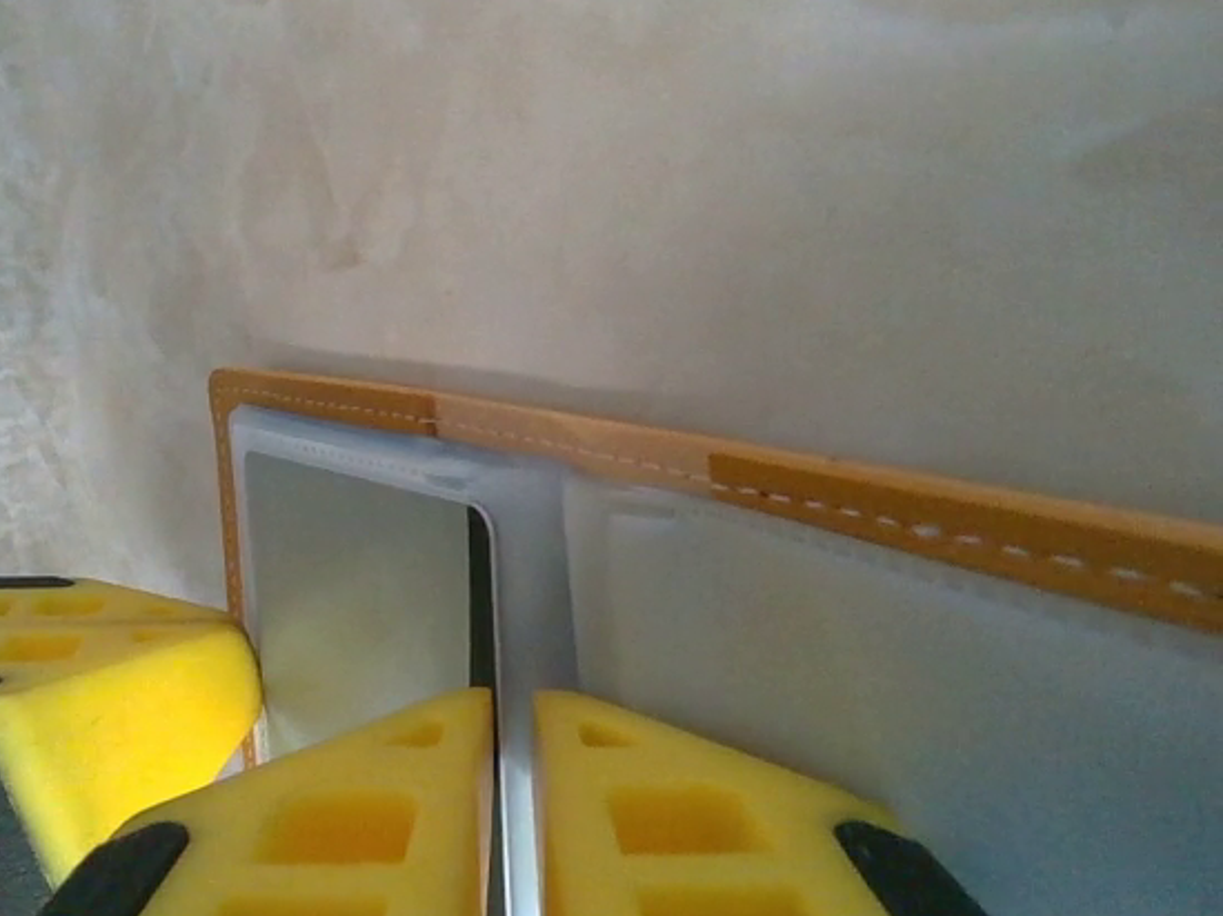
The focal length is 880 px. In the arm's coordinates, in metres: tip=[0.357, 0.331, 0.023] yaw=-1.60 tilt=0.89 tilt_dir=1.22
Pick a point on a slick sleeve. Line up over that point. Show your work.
Slick sleeve: pixel (530, 572)
Where the gripper would land: (588, 698)
Error right in the image: about -0.001 m
Error up in the image: about 0.017 m
Image right, in the arm's axes = (cos(yaw), sin(yaw)) = (cos(-1.60), sin(-1.60)) = (-0.029, -1.000)
Image up, in the arm's axes = (-sin(yaw), cos(yaw)) = (1.000, -0.029)
Move = error right * image right + error up * image up = -0.001 * (-0.029, -1.000) + 0.017 * (1.000, -0.029) = (0.017, 0.001) m
Target = tip + move = (0.357, 0.331) + (0.017, 0.001) = (0.374, 0.332) m
Length of the move = sqrt(0.017^2 + 0.001^2) = 0.017 m
Lined up before moving (within 0.02 m)? 0.017 < 0.02, so yes
